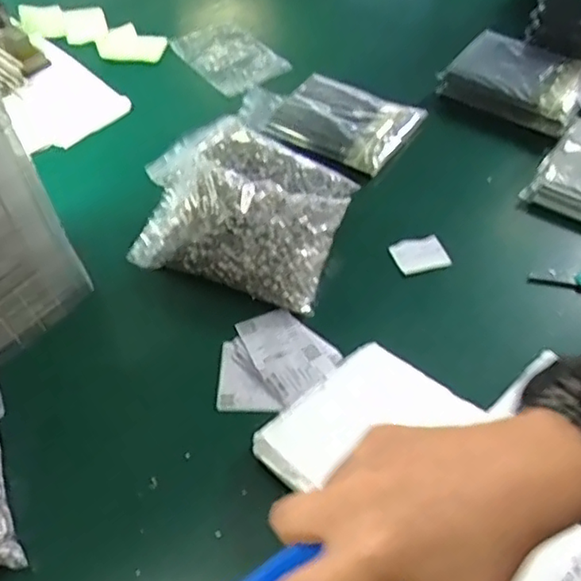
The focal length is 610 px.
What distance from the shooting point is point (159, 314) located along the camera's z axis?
695 mm

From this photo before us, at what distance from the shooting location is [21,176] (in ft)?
1.817

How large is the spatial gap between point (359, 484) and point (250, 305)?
0.441 metres

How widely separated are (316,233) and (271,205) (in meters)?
0.062

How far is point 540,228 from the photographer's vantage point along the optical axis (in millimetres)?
766

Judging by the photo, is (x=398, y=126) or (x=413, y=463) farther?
(x=398, y=126)

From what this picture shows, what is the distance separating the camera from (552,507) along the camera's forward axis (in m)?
0.236

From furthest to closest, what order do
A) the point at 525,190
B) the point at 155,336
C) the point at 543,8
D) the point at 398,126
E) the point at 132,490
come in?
the point at 543,8, the point at 398,126, the point at 525,190, the point at 155,336, the point at 132,490

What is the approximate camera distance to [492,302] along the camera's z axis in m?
0.729

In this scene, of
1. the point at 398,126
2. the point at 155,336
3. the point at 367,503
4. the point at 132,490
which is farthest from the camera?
the point at 398,126

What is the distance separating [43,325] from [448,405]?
43.3cm

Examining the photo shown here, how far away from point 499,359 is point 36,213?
20.58 inches

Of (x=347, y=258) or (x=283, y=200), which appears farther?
(x=347, y=258)

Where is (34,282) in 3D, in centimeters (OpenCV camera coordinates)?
(-26.3, -0.8, 63.2)

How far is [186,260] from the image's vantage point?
2.265 ft

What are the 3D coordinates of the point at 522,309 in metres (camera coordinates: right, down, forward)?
(0.261, 0.021, 0.692)

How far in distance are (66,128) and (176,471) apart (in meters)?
0.559

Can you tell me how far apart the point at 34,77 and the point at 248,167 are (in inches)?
17.19

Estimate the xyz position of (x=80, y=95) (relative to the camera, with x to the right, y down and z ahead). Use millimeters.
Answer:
(-313, -290, 916)

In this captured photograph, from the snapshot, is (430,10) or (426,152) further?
(430,10)

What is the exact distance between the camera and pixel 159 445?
0.583 meters

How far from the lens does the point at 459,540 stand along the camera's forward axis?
23.2 centimetres

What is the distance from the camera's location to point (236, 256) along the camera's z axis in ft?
2.191
